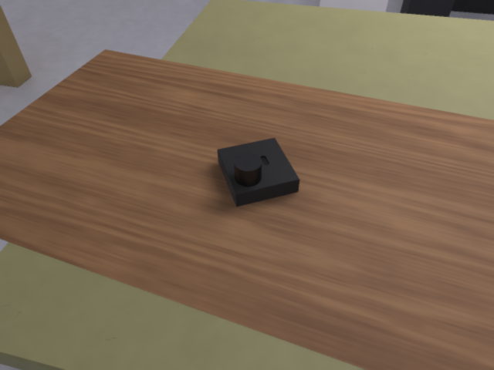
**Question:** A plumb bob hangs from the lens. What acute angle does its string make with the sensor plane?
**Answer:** 45 degrees

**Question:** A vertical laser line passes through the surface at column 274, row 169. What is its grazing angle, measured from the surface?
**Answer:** 90 degrees

